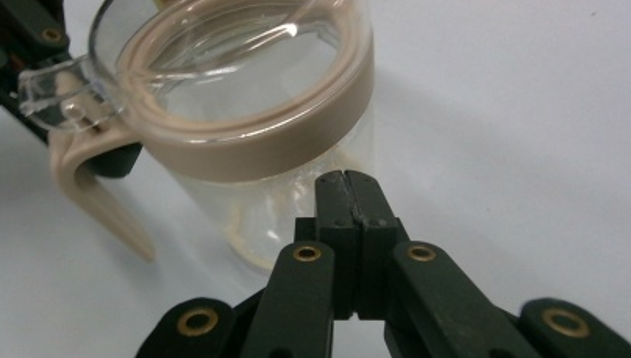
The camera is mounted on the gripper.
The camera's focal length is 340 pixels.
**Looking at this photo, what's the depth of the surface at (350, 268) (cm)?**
The surface at (350, 268) appears at a camera distance of 7.6 cm.

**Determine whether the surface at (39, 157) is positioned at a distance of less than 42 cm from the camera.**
Yes

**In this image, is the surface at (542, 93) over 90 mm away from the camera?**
Yes

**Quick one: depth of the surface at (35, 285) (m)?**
The depth of the surface at (35, 285) is 0.175 m.

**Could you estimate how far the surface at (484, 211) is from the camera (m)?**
From the viewpoint of this photo, the surface at (484, 211) is 0.159 m away.

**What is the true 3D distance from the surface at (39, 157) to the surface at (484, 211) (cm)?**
The actual distance between the surface at (39, 157) and the surface at (484, 211) is close to 28.0 cm.

